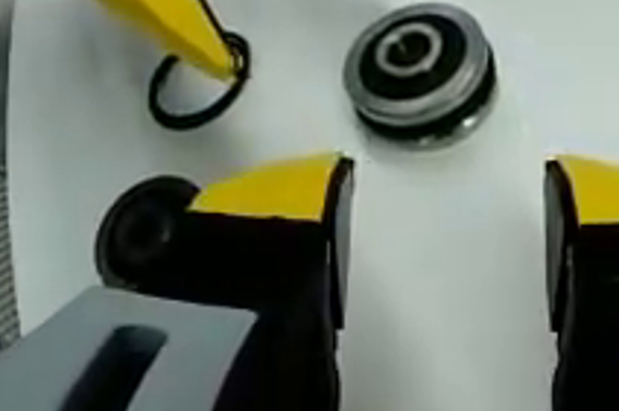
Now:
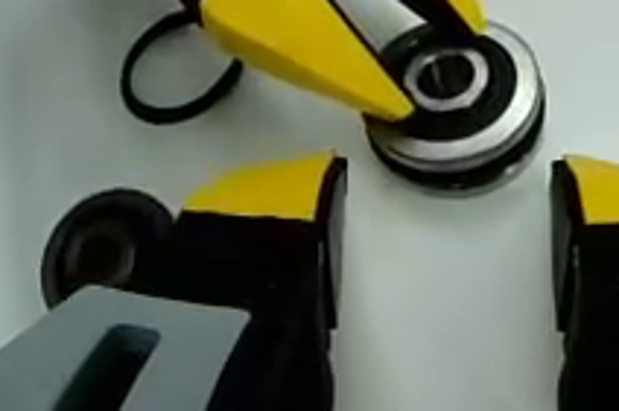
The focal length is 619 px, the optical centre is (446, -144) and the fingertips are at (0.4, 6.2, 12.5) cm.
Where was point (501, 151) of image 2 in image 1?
[456, 103]
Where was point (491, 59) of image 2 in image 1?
[444, 31]
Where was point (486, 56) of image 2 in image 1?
[439, 30]
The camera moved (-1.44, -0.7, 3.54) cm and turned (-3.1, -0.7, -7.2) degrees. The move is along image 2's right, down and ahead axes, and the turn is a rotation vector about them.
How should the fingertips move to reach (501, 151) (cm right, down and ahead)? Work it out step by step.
Match in image 1: (456, 103)
Lens distortion: too large to triangulate
Depth by eye ≈ 12.1 cm
Right of the camera ≈ 1.2 cm
Down from the camera ≈ 6.3 cm
Offset = (right, down, depth) - fingertips = (1.2, 6.3, 12.1) - (0.4, 6.2, 12.5) = (0.8, 0.1, -0.4) cm
Is that point where the fingertips would close? yes
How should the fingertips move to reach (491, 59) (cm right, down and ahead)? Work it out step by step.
Match in image 1: (444, 31)
Lens distortion: small
Corrected for the turn = (444, 31) rotated by (3.1, 0.7, 7.2) degrees = (432, -6)
Disparity in y = -6 - 59 = -65 px
Pixels from centre = -6 - (-144) = 138 px
Depth = (focal length × move down - pixels from centre × move ahead) / disparity = (619 × (-0.7) - 138 × 3.54) / (-65) = (-433.3 - 488.52) / (-65) = -921.82 / (-65) = 14.2 cm
Right of the camera ≈ 1.1 cm
Down from the camera ≈ 4.9 cm
Offset = (right, down, depth) - fingertips = (1.1, 4.9, 14.2) - (0.4, 6.2, 12.5) = (0.7, -1.3, 1.7) cm
Is that point where the fingertips would close? no
